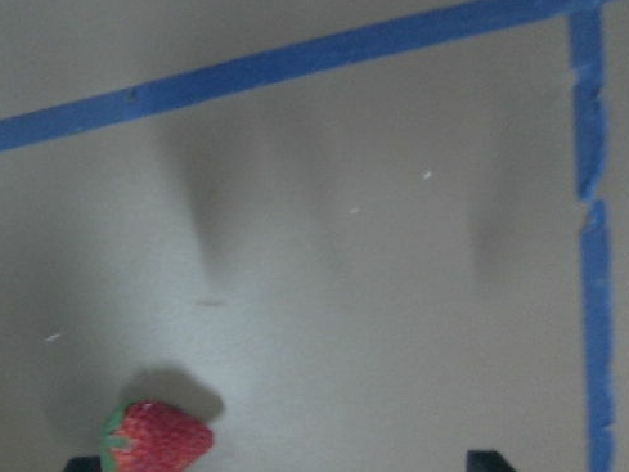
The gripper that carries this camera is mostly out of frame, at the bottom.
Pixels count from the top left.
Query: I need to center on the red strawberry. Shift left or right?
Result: Left
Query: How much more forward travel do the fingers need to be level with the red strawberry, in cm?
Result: 3.7 cm
